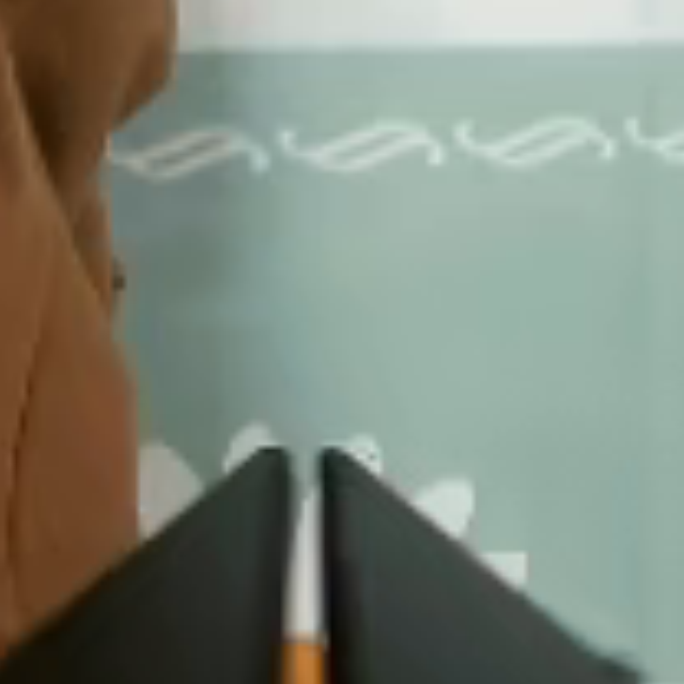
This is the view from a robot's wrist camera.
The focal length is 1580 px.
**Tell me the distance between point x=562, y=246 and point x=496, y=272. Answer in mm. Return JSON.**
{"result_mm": 15}

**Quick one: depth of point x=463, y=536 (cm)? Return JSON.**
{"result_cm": 33}

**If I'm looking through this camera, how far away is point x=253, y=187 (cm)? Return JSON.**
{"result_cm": 31}

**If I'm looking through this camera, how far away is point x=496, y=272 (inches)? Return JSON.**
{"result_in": 13}

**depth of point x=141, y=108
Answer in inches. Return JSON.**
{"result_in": 12}

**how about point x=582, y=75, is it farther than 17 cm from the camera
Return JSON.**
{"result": true}

